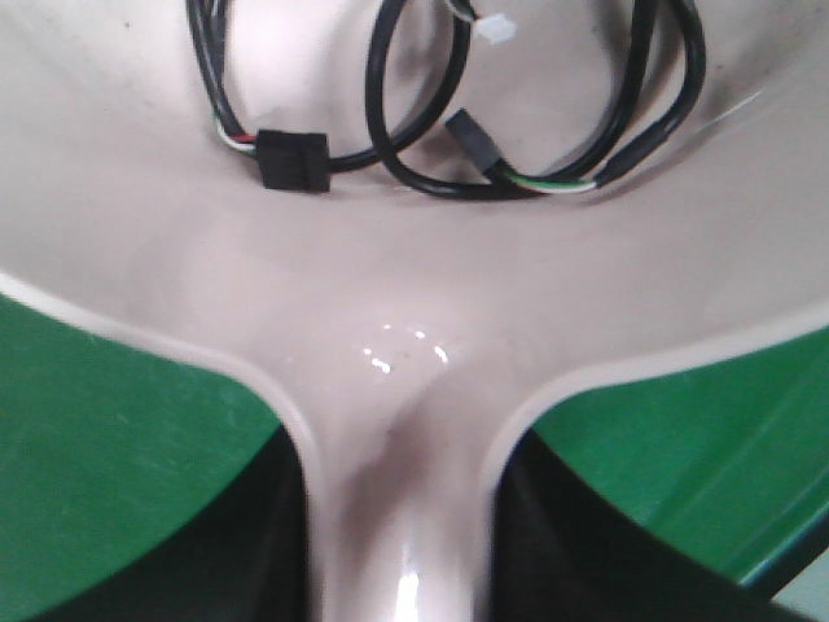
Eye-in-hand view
Query: distance from camera to the dustpan handle near 395,520?
Result: approx. 96 mm
